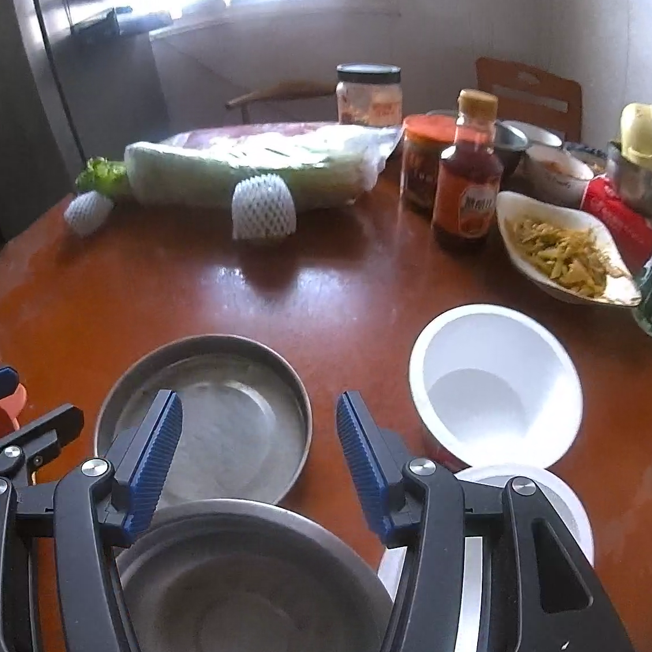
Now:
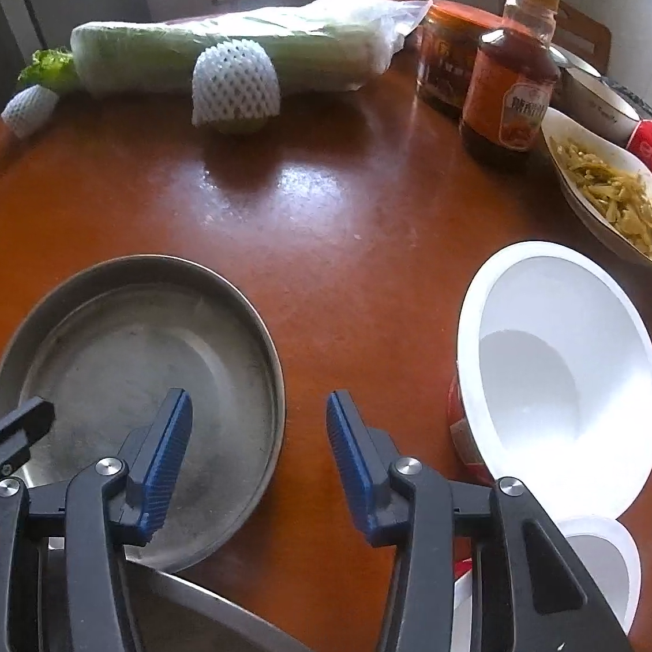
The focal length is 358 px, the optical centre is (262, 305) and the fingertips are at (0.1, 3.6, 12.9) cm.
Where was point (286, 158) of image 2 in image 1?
[302, 264]
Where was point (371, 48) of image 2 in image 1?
[361, 172]
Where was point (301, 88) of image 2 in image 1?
[311, 206]
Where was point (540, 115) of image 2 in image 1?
[490, 206]
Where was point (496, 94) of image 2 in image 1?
[454, 197]
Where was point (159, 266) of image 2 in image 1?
[219, 342]
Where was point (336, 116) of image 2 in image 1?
[338, 226]
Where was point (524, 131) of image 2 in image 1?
[479, 221]
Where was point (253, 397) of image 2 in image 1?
[290, 423]
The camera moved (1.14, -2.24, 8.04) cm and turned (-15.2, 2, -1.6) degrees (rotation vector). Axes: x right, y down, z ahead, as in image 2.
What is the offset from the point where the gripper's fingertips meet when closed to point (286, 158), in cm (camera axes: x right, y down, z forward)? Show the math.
In image 1: (302, 264)
Lens distortion: small
Without the rotation = (302, 264) rotated by (15.2, -2, 1.6) degrees = (294, 164)
Parallax in x = 294 - 286 = 8 px, too small to triangulate
Estimated depth ≈ 21.9 cm
Right of the camera ≈ 1.6 cm
Down from the camera ≈ -9.5 cm
From the fingertips = (right, down, depth) - fingertips = (1.6, -9.5, 21.9) - (0.1, 3.6, 12.9) = (1.5, -13.1, 9.0) cm
Is that point where the fingertips would close? no
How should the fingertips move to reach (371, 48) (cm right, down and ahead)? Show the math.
In image 1: (361, 172)
Lens distortion: too large to triangulate
Estimated depth ≈ 19.8 cm
Right of the camera ≈ 7.8 cm
Down from the camera ≈ -18.3 cm
From the fingertips = (right, down, depth) - fingertips = (7.8, -18.3, 19.8) - (0.1, 3.6, 12.9) = (7.7, -21.9, 6.9) cm
Is that point where the fingertips would close? no
